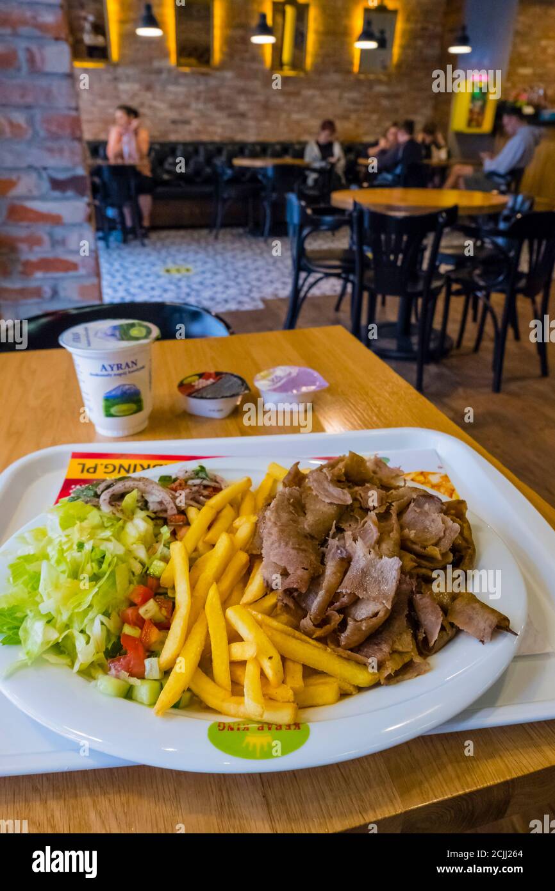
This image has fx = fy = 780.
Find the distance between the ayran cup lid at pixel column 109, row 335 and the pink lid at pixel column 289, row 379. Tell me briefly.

Straight line: 16 centimeters.

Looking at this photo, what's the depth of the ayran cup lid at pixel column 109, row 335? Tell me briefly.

The camera is 57 centimeters from the ayran cup lid at pixel column 109, row 335.

